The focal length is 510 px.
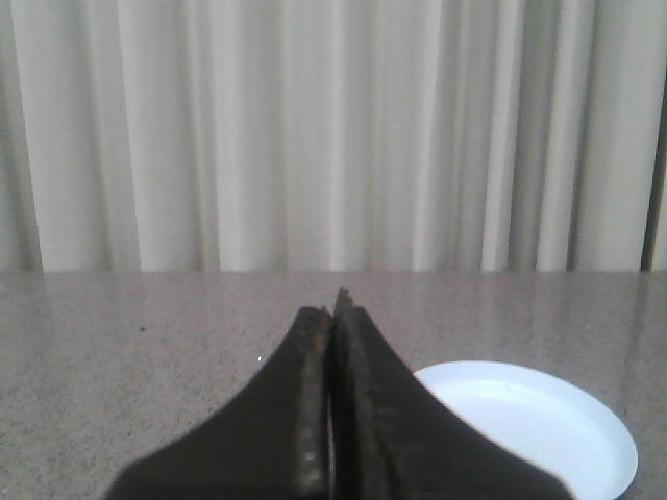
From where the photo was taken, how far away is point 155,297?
71.2 centimetres

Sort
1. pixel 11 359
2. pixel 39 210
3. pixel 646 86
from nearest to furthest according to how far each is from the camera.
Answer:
pixel 11 359 < pixel 646 86 < pixel 39 210

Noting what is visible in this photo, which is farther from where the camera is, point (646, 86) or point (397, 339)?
point (646, 86)

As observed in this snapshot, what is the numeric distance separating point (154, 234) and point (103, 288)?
10.8 centimetres

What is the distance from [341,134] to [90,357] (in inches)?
17.23

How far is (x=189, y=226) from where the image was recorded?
0.816m

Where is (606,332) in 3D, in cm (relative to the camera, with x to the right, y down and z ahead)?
(31.5, 12.3, 59.7)

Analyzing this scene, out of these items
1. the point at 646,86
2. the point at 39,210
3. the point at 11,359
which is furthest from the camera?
the point at 39,210

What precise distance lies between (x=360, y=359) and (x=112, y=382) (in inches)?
19.15

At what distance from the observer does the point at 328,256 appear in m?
0.815

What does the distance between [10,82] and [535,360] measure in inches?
32.19

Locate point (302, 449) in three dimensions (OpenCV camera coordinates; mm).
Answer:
(-4, 28, 64)

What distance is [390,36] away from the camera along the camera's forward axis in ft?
2.428

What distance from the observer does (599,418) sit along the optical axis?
41.8 centimetres

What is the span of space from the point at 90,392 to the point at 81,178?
41.7 centimetres

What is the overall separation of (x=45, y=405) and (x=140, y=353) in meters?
0.108

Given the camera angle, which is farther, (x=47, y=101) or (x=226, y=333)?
(x=47, y=101)

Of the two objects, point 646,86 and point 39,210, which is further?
point 39,210

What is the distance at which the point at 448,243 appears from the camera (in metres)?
0.813

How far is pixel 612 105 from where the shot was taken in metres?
0.757

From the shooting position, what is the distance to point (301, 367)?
8.9 centimetres

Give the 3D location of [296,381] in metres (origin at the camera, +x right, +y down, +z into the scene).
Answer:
(-0.006, 0.025, 0.084)

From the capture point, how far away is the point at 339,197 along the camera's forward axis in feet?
2.557
